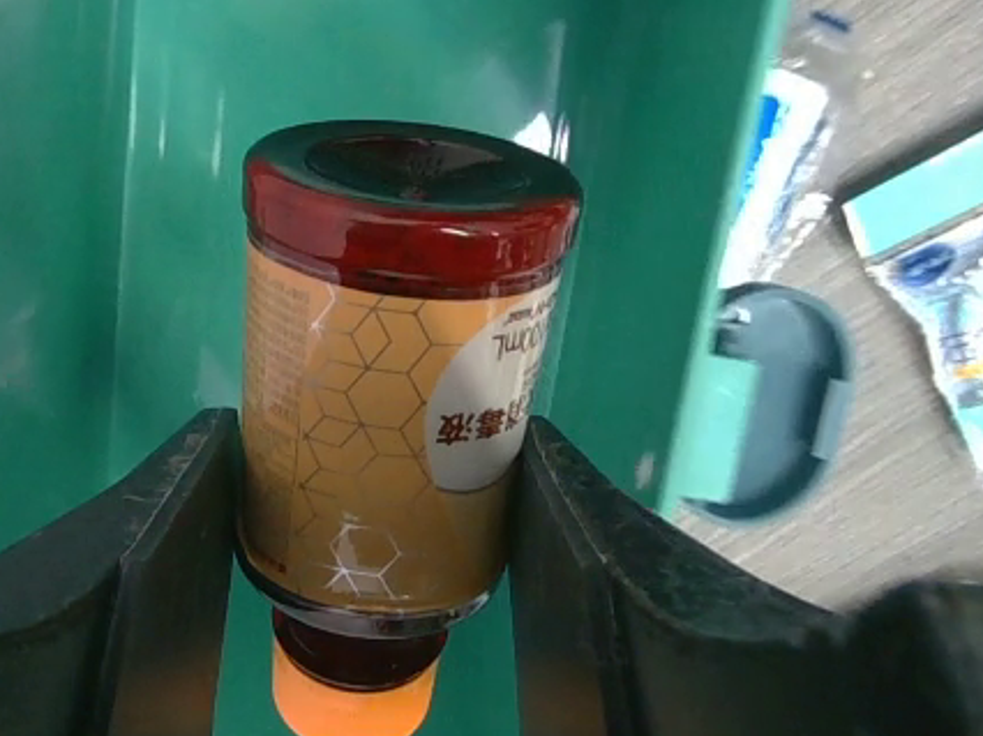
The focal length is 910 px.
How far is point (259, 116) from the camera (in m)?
0.271
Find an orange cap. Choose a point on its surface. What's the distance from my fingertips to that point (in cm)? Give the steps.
Where the fingertips would meet: pixel (362, 430), depth ≈ 14.9 cm
Orange cap: pixel (354, 725), depth ≈ 14.2 cm
Forward = object depth - fingertip depth = 14.2 - 14.9 = -0.7 cm
Right of the fingertips ≈ -0.1 cm
Down from the fingertips ≈ 4.6 cm
Straight-line distance = √(forward² + right² + down²) = √((-0.7)² + (-0.1)² + 4.6²) = 4.7 cm
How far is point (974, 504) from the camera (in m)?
0.282
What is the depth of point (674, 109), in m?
0.189
